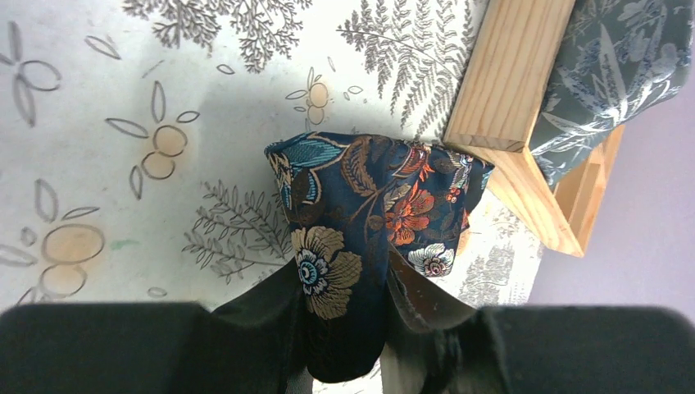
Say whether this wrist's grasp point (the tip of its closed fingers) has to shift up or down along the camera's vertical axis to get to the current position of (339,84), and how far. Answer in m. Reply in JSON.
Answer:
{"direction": "up", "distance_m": 0.067}

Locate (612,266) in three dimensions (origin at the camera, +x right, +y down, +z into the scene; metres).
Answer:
(0.400, 0.099, 0.536)

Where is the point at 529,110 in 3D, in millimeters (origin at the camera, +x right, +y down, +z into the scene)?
(99, -51, 196)

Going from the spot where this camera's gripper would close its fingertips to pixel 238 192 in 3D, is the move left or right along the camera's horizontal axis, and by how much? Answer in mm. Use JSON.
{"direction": "left", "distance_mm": 39}

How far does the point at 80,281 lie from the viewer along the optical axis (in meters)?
0.10

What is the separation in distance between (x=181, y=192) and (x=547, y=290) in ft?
2.02

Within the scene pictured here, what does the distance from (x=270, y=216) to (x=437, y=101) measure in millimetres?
128

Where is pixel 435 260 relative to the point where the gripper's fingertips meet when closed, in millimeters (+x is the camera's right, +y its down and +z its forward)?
(38, 8, 7)

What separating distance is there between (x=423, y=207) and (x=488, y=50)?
5.32 inches

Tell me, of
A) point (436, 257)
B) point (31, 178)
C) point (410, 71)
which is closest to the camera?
point (31, 178)

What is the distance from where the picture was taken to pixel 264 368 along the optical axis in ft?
0.18

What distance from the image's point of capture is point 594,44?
7.18 inches

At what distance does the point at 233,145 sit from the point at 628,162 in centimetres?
65.7

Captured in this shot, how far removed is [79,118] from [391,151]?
79 mm

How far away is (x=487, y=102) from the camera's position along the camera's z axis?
21.1cm

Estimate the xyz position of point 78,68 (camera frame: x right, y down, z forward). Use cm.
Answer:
(-6.6, -3.2, 8.5)

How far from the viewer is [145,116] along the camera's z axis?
98mm

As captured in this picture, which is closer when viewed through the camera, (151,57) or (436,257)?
(151,57)

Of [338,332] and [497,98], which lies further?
[497,98]

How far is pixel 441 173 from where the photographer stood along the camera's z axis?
14.3cm

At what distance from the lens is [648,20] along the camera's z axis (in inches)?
6.47

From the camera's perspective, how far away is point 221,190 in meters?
0.12

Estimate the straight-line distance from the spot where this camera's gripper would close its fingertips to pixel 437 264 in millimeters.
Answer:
42

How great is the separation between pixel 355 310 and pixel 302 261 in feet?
0.06

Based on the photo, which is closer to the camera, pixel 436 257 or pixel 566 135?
pixel 436 257

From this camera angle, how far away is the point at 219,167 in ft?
0.39

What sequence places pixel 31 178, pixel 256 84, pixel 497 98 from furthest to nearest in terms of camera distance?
pixel 497 98, pixel 256 84, pixel 31 178
